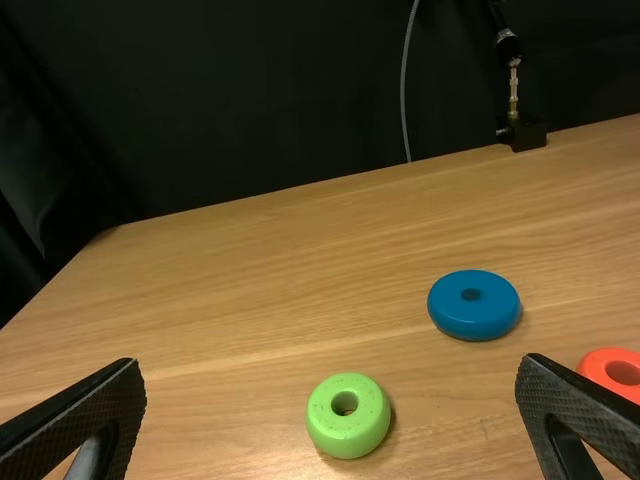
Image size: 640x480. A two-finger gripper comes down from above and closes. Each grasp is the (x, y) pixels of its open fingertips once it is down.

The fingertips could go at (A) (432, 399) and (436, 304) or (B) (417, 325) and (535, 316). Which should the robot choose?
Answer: B

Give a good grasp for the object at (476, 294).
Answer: [[414, 309], [535, 311]]

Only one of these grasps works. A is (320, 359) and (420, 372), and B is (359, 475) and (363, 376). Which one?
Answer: B

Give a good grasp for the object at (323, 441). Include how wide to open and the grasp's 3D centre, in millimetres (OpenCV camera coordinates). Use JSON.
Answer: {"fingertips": [[292, 439], [406, 403]], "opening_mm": 74, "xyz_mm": [17, 114, 242]}

